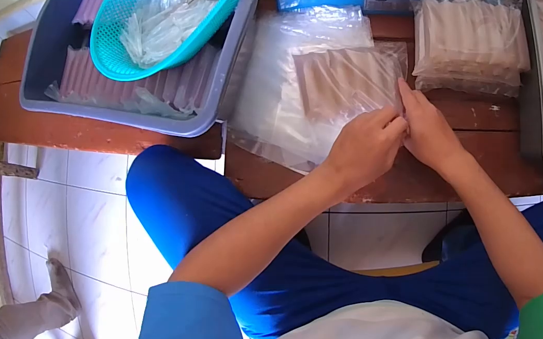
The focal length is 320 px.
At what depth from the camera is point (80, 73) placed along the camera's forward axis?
0.57m

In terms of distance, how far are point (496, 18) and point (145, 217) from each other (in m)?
0.61

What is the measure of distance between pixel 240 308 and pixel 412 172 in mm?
342

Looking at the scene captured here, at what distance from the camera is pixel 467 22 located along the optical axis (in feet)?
1.20

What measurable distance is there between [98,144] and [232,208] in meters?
0.36

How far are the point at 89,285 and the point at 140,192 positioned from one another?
770 mm

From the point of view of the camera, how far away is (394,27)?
47.5 centimetres

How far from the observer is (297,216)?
1.284 ft

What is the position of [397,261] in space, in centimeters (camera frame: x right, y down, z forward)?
(31.1, 24.5, 74.7)

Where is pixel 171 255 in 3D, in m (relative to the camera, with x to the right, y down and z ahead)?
(-0.151, 0.128, 0.445)

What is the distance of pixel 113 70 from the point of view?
0.41 m

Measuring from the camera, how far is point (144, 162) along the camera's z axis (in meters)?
0.47

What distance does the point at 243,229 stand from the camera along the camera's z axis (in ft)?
1.25

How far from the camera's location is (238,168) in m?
0.52

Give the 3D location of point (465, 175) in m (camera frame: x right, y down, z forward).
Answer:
(0.250, 0.015, 0.360)

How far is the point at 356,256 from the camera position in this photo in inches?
30.46
